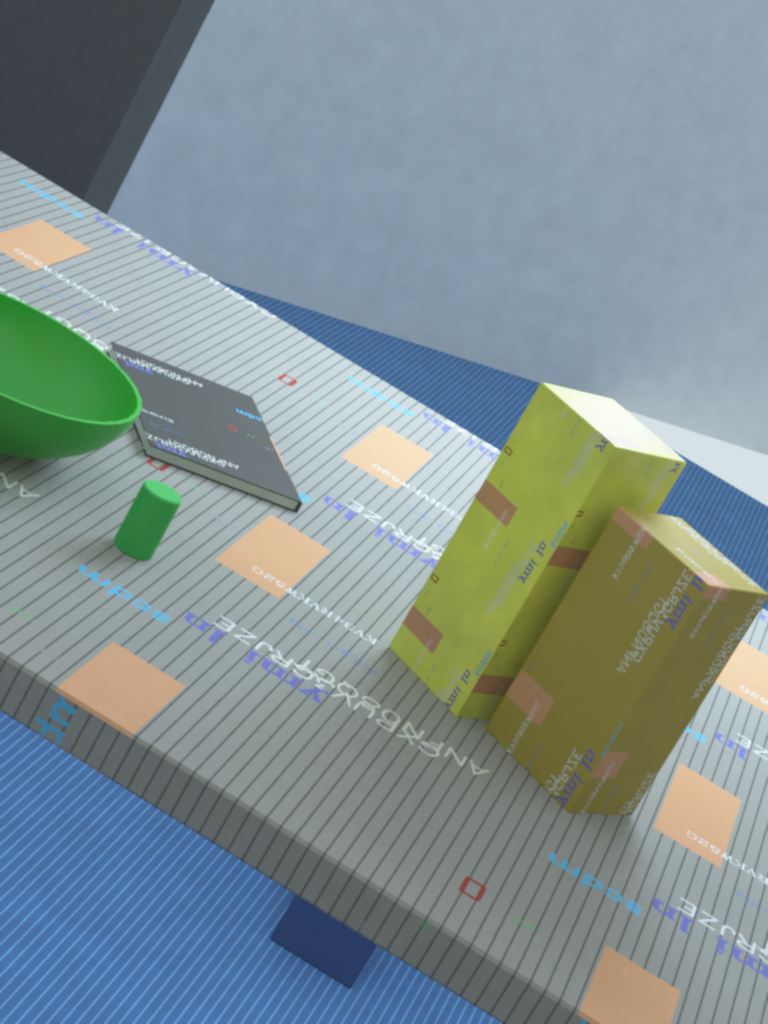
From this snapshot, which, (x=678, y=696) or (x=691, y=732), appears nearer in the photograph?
(x=678, y=696)

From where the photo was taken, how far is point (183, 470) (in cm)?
178.7

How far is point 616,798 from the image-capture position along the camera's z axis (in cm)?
161.9

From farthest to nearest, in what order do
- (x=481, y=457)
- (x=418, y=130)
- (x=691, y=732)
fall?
1. (x=418, y=130)
2. (x=481, y=457)
3. (x=691, y=732)

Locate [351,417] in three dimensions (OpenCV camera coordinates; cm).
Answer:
(-2.6, -7.5, 208.1)

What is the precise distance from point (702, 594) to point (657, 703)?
8.1 cm

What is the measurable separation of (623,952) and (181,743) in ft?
0.91

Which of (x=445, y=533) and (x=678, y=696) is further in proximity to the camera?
(x=445, y=533)

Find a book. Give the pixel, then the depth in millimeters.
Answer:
(205, 429), 1854 millimeters

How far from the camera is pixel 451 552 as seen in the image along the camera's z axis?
5.449 feet

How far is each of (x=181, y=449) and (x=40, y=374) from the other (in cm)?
11.5

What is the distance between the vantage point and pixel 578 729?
1.60 meters

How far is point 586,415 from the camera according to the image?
1.61 m

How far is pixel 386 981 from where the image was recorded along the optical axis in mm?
3266

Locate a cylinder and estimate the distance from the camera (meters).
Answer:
(147,520), 1.598 meters

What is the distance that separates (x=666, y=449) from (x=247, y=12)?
3.83 metres

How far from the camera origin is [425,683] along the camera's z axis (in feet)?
5.46

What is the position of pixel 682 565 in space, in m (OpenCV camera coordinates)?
(0.178, 0.032, 1.558)

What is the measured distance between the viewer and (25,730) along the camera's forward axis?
337.6cm
